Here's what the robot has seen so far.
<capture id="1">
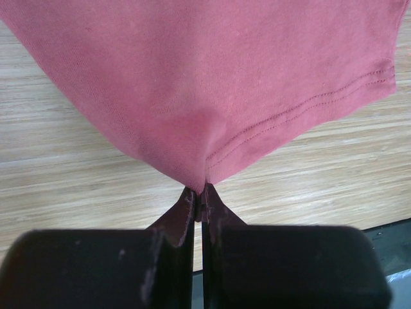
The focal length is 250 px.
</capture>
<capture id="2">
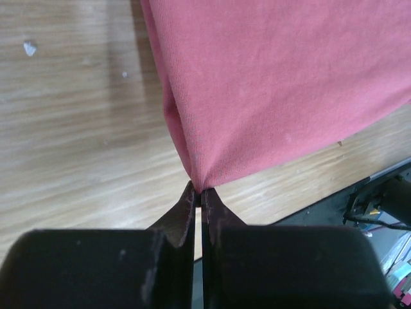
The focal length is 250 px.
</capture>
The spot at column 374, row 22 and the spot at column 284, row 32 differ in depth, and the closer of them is the spot at column 284, row 32.
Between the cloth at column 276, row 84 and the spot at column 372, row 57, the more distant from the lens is the spot at column 372, row 57.
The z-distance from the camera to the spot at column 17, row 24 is 111 mm.
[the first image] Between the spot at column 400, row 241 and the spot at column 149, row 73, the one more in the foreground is the spot at column 149, row 73.
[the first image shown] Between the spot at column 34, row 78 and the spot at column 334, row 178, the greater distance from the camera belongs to the spot at column 334, row 178.
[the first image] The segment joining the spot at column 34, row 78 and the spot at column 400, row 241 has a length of 404 mm.
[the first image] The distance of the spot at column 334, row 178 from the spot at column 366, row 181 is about 41 mm.
